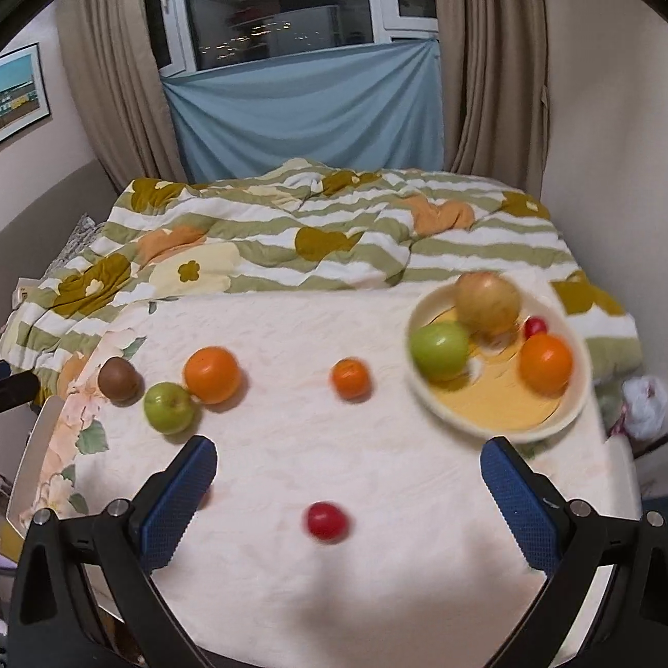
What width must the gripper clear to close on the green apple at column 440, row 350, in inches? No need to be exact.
2 in
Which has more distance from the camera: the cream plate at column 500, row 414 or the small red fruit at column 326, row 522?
The cream plate is further.
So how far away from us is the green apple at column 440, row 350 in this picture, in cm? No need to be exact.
Estimated at 26 cm.
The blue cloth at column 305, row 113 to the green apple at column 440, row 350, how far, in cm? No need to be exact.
It's about 144 cm.
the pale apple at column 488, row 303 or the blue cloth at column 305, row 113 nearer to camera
The pale apple, by the look of it.
